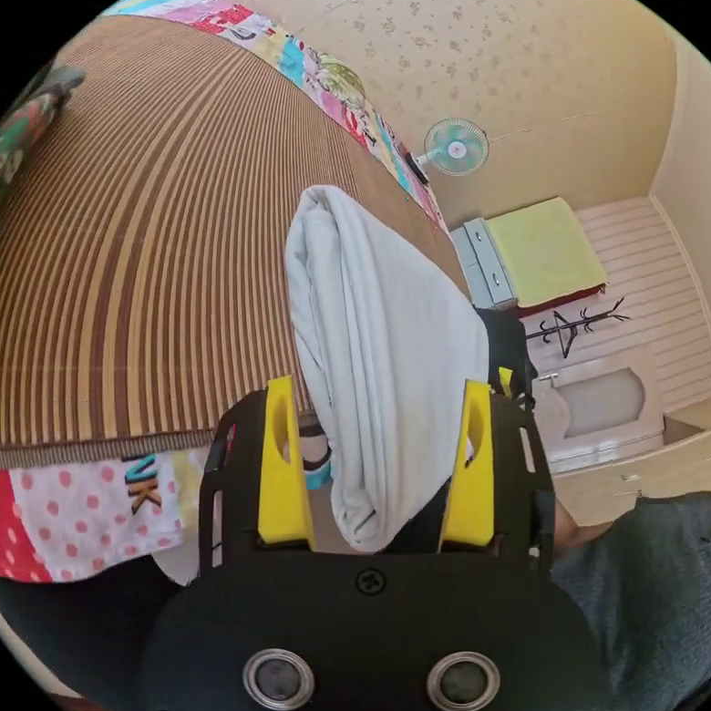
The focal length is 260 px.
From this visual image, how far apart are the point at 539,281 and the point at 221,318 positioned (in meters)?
3.10

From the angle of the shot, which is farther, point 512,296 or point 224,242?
point 512,296

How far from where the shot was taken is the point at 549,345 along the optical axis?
8.298 feet

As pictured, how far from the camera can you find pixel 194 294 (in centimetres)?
24.2

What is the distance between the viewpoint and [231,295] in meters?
0.28

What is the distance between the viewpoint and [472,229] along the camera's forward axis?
2595 mm

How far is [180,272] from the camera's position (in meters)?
0.23

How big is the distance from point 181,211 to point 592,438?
3814mm

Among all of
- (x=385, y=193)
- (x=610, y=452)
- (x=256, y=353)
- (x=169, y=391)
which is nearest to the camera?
(x=169, y=391)

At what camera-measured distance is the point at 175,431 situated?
187mm

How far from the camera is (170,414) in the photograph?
190mm

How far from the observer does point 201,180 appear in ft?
0.90

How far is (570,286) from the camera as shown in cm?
213.9

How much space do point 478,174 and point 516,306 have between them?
1476mm

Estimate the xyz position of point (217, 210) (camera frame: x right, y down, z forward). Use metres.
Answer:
(-0.187, -0.194, 0.289)

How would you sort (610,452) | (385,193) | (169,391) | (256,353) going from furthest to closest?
(610,452), (385,193), (256,353), (169,391)

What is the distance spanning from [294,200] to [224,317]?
293mm

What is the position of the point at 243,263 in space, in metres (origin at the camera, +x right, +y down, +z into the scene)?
(-0.145, -0.118, 0.307)

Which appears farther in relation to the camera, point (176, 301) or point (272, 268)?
point (272, 268)

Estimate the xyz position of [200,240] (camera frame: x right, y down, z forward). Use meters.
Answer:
(-0.185, -0.139, 0.263)

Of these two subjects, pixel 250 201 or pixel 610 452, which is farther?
pixel 610 452

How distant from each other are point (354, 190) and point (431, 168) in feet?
5.02

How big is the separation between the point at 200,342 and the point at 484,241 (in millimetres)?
3068
